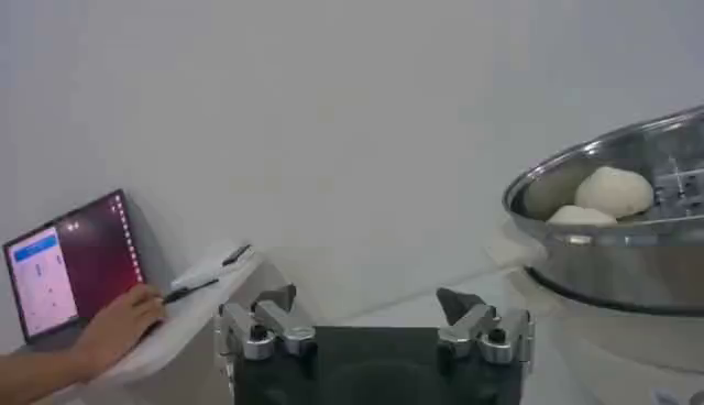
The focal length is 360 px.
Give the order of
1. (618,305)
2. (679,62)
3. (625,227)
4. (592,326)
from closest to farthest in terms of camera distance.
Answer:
(625,227), (618,305), (592,326), (679,62)

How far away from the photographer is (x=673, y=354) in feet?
0.895

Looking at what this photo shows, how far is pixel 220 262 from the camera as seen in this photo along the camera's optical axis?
2.412ft

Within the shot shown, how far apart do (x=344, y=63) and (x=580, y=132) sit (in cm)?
43.0

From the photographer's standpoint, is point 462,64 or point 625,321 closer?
point 625,321

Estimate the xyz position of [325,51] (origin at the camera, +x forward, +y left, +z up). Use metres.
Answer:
(0.659, 0.045, 0.276)

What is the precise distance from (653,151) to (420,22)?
0.395 m

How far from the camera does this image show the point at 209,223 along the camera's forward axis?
0.785m

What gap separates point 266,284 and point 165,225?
0.262 metres

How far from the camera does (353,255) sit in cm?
75.1

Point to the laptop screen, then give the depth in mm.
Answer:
(67, 275), 824 mm

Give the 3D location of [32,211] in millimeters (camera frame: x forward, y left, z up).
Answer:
(858, 755, -22)

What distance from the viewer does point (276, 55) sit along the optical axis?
0.674 meters

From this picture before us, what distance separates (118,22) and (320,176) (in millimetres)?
501

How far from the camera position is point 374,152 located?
2.264 feet

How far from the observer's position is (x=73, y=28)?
0.728 metres

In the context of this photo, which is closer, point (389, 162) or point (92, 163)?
point (389, 162)

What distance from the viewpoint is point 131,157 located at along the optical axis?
0.777 m
